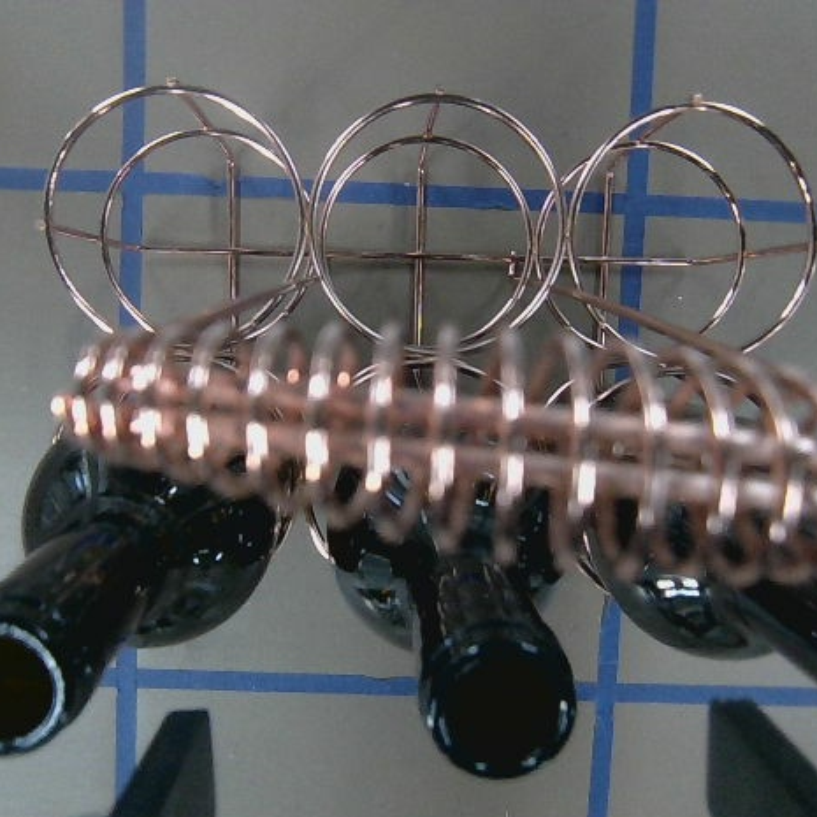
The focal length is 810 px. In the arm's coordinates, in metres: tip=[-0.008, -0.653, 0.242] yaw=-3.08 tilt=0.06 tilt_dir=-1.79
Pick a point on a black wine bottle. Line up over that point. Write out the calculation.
Black wine bottle: at (141, 561)
Spot straight below the gripper: (455, 721)
Error right in the picture ≈ -0.066 m
Error up in the picture ≈ 0.029 m
Picture right, in the arm's axes = (cos(yaw), sin(yaw)) = (cos(-3.08), sin(-3.08)) = (-0.998, -0.062)
Picture up, in the arm's axes = (-sin(yaw), cos(yaw)) = (0.062, -0.998)
Move = error right * picture right + error up * picture up = -0.066 * (-0.998, -0.062) + 0.029 * (0.062, -0.998) = (0.068, -0.025) m
New position = tip + move = (-0.008, -0.653) + (0.068, -0.025) = (0.060, -0.678) m
Length of the move = sqrt(0.068^2 + (-0.025)^2) = 0.072 m
Already lined up (within 0.02 m)? 0.072 >= 0.02, so no
